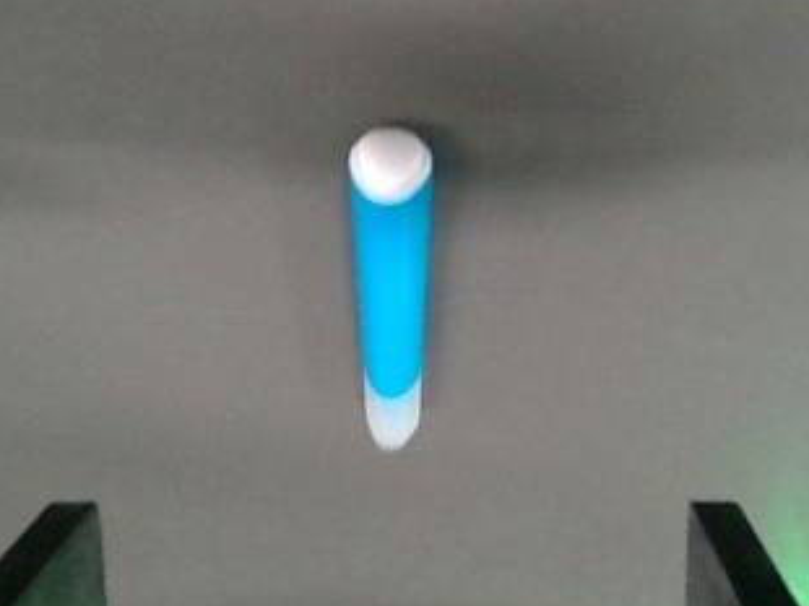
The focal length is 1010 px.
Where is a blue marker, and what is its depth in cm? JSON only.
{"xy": [391, 165], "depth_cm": 18.6}
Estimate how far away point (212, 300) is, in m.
0.255
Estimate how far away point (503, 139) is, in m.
0.194
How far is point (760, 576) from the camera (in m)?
0.125
